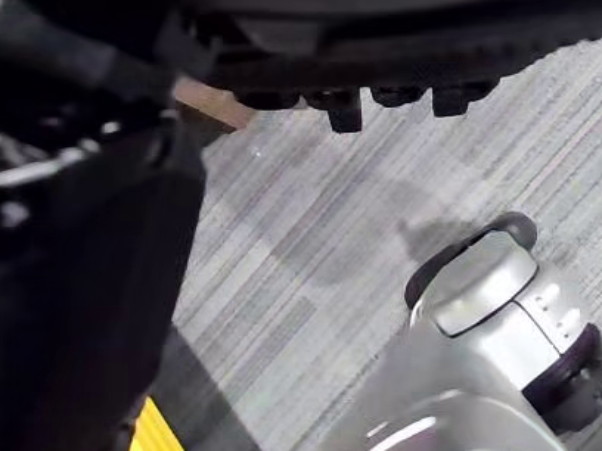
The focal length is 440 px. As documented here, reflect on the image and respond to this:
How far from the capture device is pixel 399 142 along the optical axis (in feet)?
2.093

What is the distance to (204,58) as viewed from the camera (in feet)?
0.165

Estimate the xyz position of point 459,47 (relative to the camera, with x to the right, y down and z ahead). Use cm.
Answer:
(1.9, -2.1, 5.1)

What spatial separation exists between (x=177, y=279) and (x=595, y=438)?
2.170 ft

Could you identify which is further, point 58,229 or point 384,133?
point 384,133

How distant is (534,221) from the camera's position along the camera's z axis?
0.570 m

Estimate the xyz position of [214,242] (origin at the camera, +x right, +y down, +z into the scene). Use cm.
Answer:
(-14.1, 2.8, 74.7)

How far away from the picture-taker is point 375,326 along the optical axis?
0.645 m

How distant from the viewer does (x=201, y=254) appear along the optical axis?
0.756m

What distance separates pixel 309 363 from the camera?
0.681m

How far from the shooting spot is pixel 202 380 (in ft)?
2.448

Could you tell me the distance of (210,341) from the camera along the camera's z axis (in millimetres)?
744

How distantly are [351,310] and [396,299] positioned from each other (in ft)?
0.221

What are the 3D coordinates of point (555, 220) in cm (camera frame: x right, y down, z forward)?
(32.7, -0.6, 56.0)

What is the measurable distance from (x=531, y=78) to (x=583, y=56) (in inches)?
2.67

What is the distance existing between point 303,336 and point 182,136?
66.0 cm

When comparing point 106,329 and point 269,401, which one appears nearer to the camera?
point 106,329

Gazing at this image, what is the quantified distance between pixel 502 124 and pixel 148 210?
62.6 cm

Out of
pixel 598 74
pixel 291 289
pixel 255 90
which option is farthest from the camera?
pixel 291 289

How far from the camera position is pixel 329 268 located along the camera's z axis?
0.672 metres

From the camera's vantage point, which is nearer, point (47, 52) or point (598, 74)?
point (47, 52)

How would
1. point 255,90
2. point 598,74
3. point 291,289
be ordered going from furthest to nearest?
point 291,289 → point 598,74 → point 255,90

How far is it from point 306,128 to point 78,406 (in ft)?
2.199
